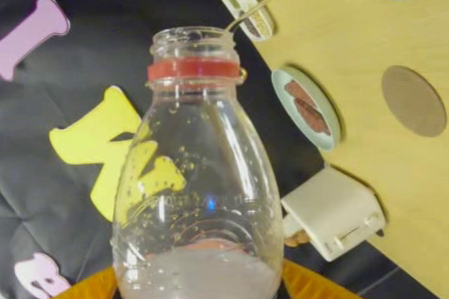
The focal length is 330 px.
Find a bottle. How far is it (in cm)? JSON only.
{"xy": [197, 242], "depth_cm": 9.1}
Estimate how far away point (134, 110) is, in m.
0.850
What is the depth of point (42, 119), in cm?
88.6
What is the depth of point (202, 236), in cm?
9.1
